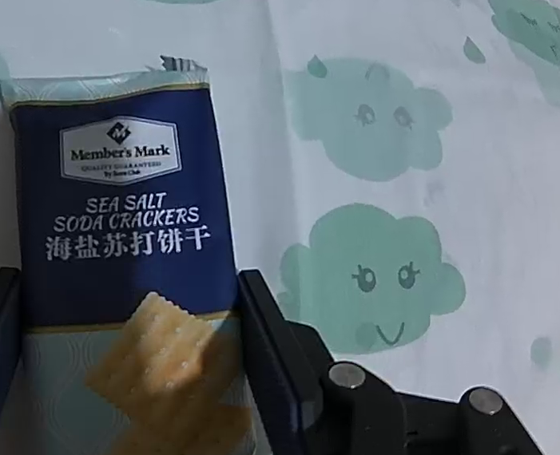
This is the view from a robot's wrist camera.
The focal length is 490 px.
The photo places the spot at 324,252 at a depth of 14.3 cm.
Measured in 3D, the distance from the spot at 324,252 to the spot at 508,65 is 12.6 cm.
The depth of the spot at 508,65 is 19.2 cm.
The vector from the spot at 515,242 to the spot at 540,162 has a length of 3.9 cm.
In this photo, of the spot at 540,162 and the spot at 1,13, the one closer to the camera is the spot at 1,13.
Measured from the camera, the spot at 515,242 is 16.7 cm away.
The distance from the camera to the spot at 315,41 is 16.2 cm.
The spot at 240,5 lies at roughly 15.7 cm from the camera.
